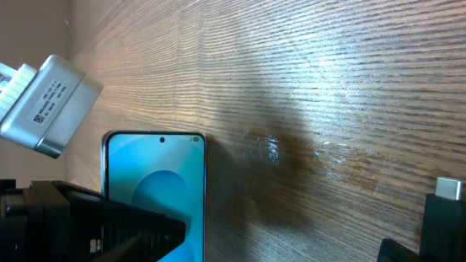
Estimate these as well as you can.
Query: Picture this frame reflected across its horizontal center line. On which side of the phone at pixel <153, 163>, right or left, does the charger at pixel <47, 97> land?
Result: left
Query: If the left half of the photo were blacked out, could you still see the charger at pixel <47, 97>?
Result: no
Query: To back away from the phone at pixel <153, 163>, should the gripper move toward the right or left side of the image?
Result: right
